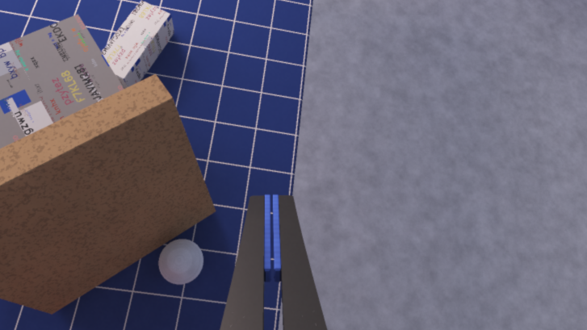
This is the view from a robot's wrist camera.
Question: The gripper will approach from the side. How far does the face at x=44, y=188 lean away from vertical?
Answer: 16°

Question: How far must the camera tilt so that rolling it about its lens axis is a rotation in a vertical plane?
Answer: 70°

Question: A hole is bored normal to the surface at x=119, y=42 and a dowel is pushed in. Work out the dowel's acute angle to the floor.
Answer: 90°

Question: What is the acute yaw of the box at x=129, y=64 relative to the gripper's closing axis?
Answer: 64°

